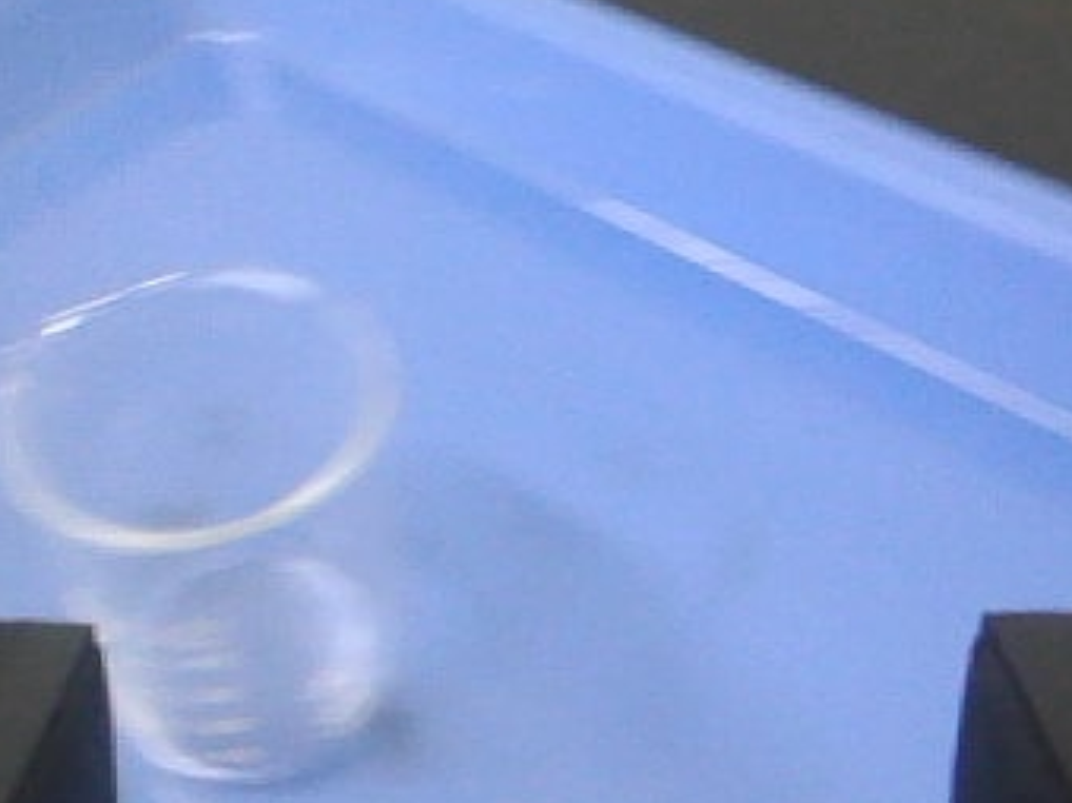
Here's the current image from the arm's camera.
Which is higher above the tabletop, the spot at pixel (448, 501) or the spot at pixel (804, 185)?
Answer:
It's the spot at pixel (804, 185).
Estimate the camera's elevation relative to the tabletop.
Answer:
The camera is at 19.5 centimeters.
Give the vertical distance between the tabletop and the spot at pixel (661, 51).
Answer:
It's 3.2 centimeters up.
